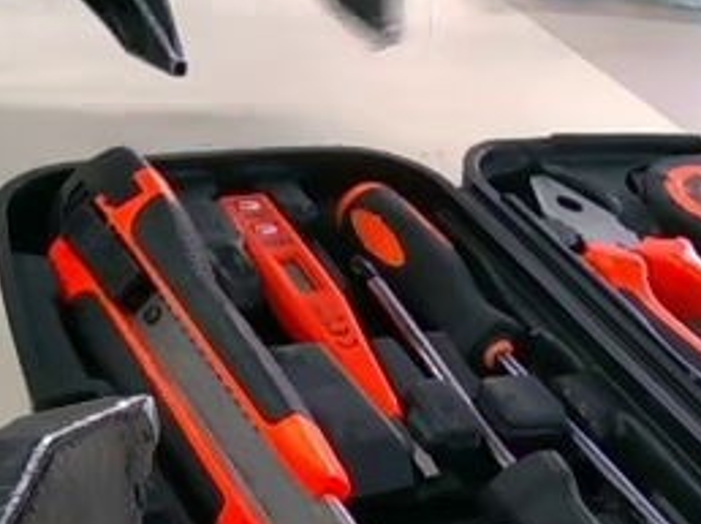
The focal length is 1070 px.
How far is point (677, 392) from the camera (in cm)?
27.4
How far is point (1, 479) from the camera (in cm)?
7.3
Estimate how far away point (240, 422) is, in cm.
22.3
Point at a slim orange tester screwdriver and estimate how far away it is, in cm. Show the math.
Pixel: (289, 289)
Edge pixels: (287, 330), (342, 295)
Apparent size = √((342 - 287)² + (330 - 295)²) = 65 px
Real size ≈ 1.7 cm
Depth = focal length · real size / apparent size = 1070 · 1.7 / 65 = 28.0 cm
